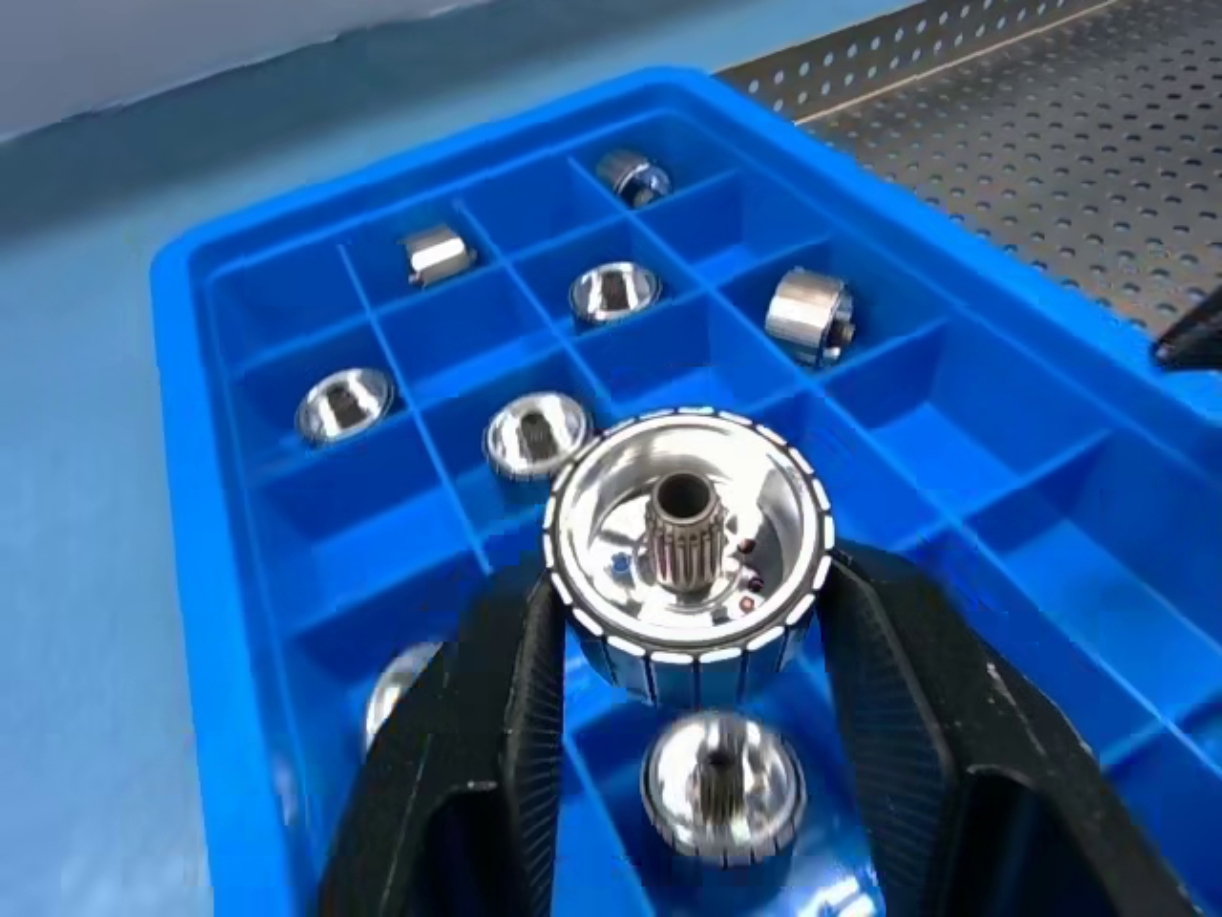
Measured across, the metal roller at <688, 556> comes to 3.7 cm.
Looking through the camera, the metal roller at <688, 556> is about 9.5 cm away.
